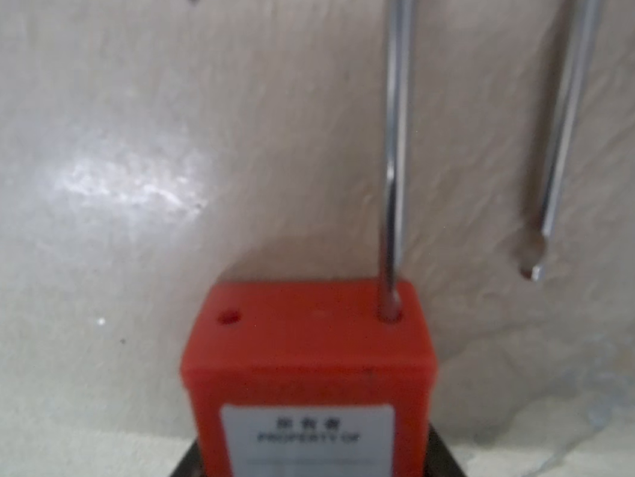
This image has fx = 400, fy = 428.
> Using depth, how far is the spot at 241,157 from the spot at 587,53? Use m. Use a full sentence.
A string stretched from the spot at 241,157 to the spot at 587,53 would measure 0.054 meters.
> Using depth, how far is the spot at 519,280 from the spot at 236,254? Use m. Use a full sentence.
A string stretched from the spot at 519,280 to the spot at 236,254 would measure 0.053 meters.
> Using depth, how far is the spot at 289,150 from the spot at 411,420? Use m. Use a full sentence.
A string stretched from the spot at 289,150 to the spot at 411,420 would measure 0.045 meters.
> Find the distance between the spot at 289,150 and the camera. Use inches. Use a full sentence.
Measured from the camera, the spot at 289,150 is 2.6 inches away.
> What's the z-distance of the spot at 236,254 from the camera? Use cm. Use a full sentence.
The distance from the camera to the spot at 236,254 is 7.5 centimeters.
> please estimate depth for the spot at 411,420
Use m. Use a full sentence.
Seen from the camera, the spot at 411,420 lies at a depth of 0.066 meters.
